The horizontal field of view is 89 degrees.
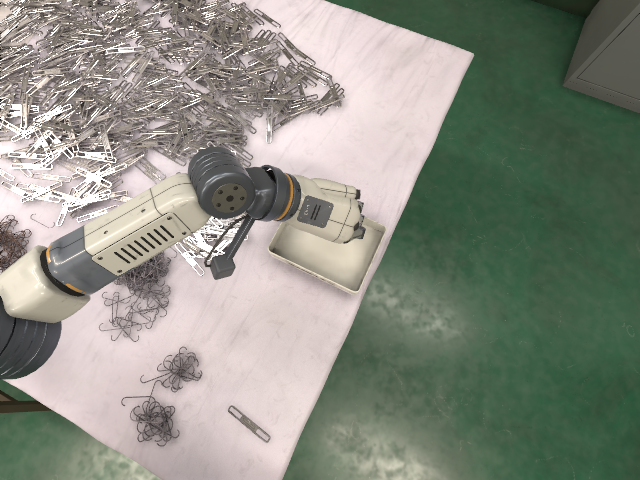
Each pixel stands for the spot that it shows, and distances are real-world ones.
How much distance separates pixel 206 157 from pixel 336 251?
27.9cm

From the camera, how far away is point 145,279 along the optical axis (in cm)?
53.8

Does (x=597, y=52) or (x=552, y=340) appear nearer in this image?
(x=552, y=340)

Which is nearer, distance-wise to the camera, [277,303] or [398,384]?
[277,303]

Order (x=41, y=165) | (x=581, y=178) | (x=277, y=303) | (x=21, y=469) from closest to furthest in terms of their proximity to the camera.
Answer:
(x=277, y=303), (x=41, y=165), (x=21, y=469), (x=581, y=178)

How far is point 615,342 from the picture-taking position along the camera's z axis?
1.181 metres

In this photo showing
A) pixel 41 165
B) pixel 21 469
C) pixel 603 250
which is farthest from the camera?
pixel 603 250

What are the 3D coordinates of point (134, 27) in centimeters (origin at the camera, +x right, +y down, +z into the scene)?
(-39.0, -44.6, 68.9)

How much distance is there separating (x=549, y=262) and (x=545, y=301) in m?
0.155

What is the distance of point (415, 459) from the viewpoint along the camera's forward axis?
3.573 ft

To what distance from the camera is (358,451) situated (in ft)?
3.605

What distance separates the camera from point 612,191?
1.346m

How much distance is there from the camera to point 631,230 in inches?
51.10

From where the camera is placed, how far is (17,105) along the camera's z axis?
0.641 metres

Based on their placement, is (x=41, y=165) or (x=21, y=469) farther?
(x=21, y=469)

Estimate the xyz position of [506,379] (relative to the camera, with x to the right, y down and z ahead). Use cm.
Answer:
(65.6, 49.0, 115.3)

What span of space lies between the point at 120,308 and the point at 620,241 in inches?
66.29

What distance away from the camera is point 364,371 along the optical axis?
1169mm

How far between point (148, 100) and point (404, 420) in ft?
3.902

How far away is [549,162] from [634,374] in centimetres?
84.5

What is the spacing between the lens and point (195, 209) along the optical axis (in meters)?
0.325

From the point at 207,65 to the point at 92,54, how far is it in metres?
0.235

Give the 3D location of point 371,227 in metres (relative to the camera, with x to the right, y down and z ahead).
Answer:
(0.087, -0.021, 0.557)
